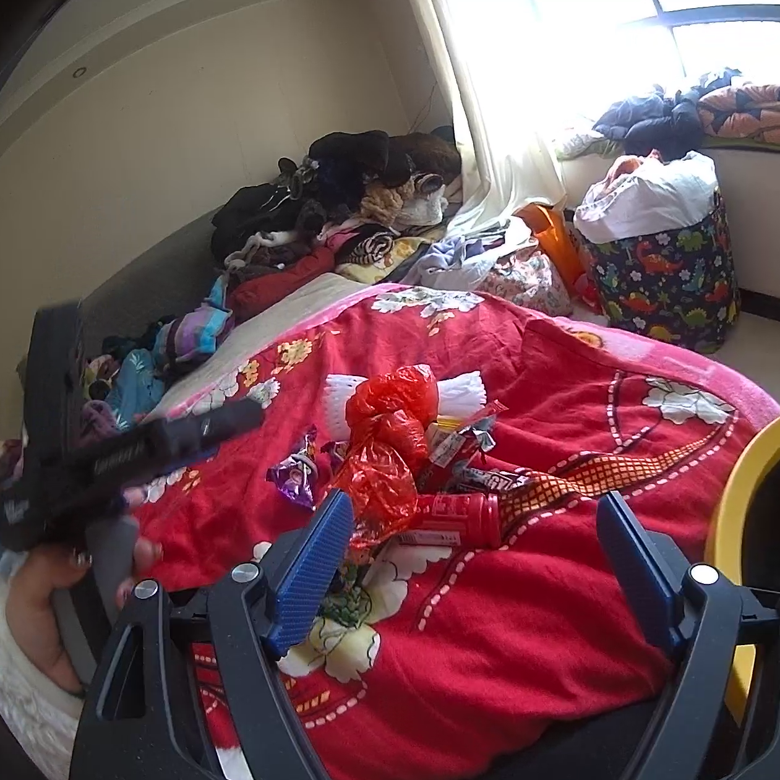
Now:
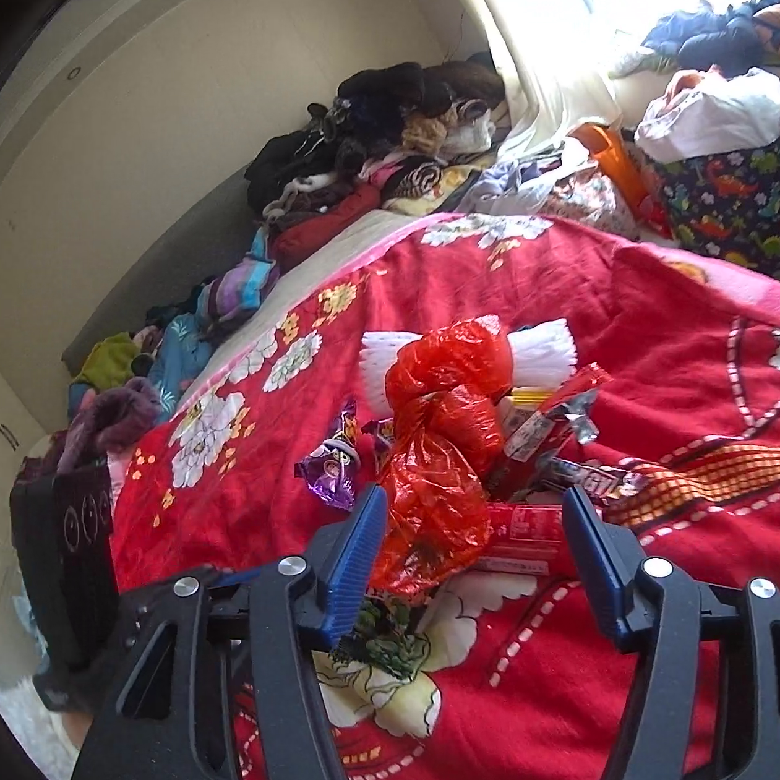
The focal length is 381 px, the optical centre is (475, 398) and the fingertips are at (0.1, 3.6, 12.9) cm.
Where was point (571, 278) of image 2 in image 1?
[491, 344]
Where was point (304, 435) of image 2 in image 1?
[269, 455]
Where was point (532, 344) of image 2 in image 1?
[452, 386]
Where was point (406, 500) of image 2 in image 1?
[359, 481]
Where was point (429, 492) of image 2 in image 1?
[376, 477]
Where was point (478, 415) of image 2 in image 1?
[412, 430]
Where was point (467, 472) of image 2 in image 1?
[403, 467]
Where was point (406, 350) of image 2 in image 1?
[362, 385]
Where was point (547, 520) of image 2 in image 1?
[458, 502]
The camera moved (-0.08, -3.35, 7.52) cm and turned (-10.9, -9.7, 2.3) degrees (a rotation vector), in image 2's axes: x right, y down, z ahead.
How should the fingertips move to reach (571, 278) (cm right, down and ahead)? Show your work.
Match in image 1: (491, 344)
Lens distortion: too large to triangulate
Depth ≈ 29.7 cm
Right of the camera ≈ 8.0 cm
Down from the camera ≈ -9.9 cm
From the fingertips = (right, down, depth) - fingertips = (8.0, -9.9, 29.7) - (0.1, 3.6, 12.9) = (7.9, -13.5, 16.8) cm
Between the fingers? no
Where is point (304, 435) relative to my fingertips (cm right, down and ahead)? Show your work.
Match in image 1: (269, 455)
Lens distortion: too large to triangulate
Depth ≈ 29.0 cm
Right of the camera ≈ -14.1 cm
Down from the camera ≈ 3.1 cm
From the fingertips = (right, down, depth) - fingertips = (-14.1, 3.1, 29.0) - (0.1, 3.6, 12.9) = (-14.2, -0.5, 16.1) cm
Between the fingers? no
